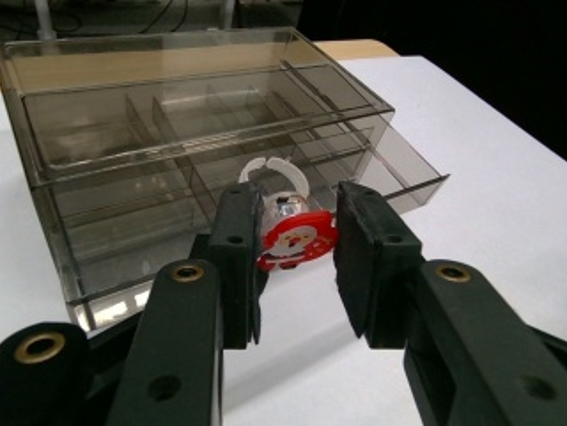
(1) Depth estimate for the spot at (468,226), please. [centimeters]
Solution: 37.5 cm
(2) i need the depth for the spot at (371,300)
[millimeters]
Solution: 85 mm
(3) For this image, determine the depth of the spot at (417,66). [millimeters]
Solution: 599 mm
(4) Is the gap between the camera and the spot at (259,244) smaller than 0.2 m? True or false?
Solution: True
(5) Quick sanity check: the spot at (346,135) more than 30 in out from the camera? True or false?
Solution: False
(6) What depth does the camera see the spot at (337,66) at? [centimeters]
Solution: 30.8 cm
